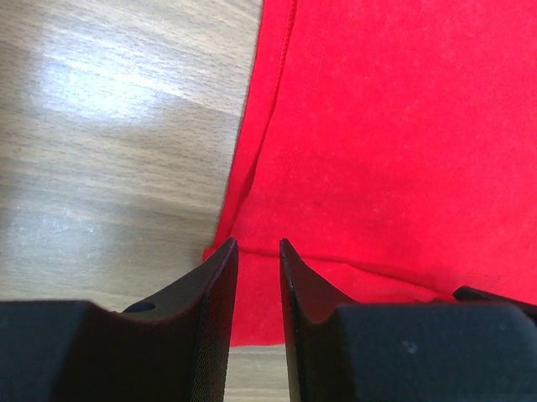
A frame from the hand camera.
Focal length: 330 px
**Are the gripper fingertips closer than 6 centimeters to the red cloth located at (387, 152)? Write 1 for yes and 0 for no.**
0

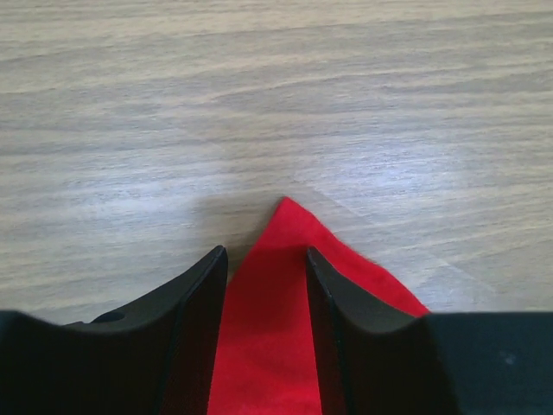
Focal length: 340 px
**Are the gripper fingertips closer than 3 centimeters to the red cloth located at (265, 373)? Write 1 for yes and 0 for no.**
0

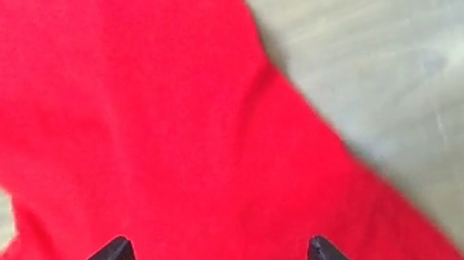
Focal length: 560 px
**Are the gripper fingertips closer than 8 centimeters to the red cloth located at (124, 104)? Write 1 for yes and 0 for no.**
0

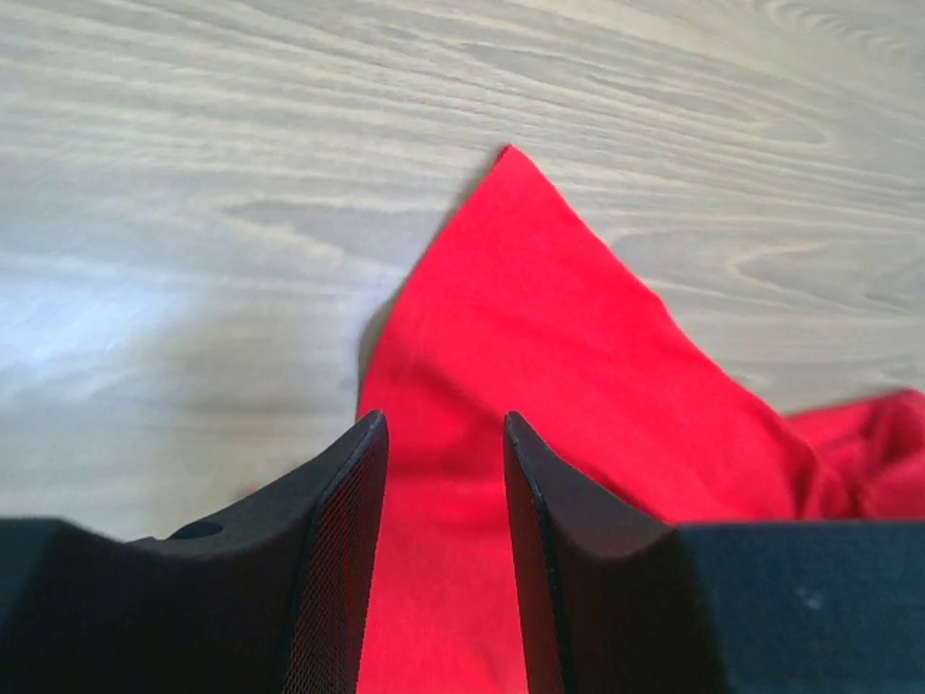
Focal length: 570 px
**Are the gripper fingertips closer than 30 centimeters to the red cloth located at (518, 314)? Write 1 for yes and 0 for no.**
1

